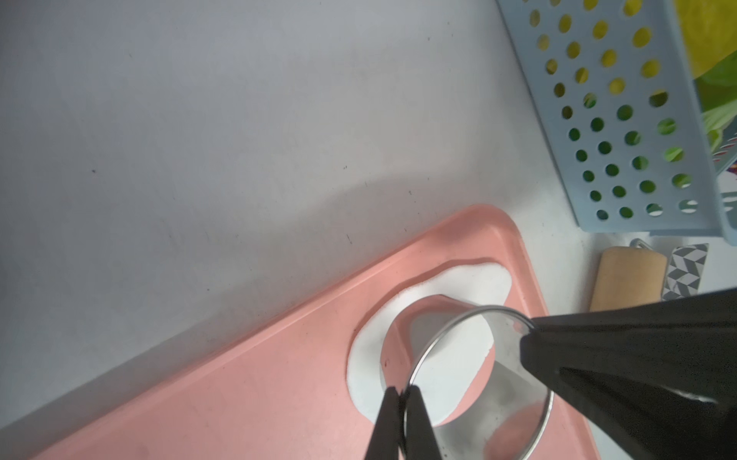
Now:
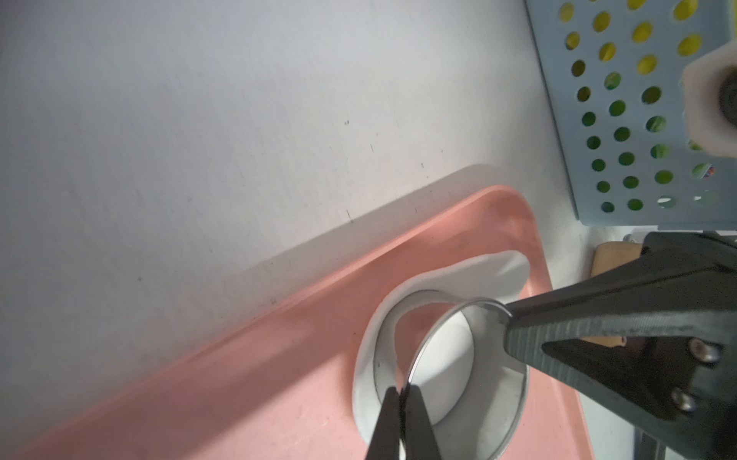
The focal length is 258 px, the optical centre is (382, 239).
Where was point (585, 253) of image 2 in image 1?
[589, 257]
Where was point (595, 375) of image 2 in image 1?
moved
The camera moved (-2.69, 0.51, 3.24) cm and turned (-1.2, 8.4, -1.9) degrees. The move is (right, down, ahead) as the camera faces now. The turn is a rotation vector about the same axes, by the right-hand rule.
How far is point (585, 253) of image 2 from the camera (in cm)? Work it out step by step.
In image 1: (589, 257)
Lens distortion: small
With the camera's turn undone = (589, 257) rotated by (1.2, -8.4, 1.9) degrees = (532, 256)
Shift in x = 532 − 585 = -53 px
Pixels from centre = 532 − 382 = 150 px
Depth = (focal length × move right − pixels from centre × move ahead) ÷ shift = (258 × (-2.69) − 150 × 3.24) ÷ (-53) = (-694.02 − 486) ÷ (-53) = -1180.02 ÷ (-53) = 22.3 cm
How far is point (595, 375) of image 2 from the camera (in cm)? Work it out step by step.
In image 1: it moved, so can't triangulate
Depth by eye ≈ 11.1 cm
